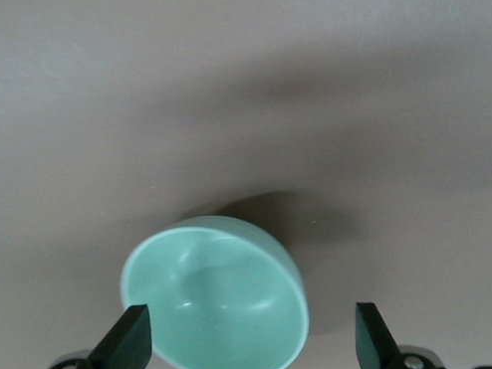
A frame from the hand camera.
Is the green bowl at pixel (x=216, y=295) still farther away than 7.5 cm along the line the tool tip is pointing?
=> yes
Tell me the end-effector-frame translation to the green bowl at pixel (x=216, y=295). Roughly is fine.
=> Move 4 cm to the left, 6 cm down and 15 cm forward.
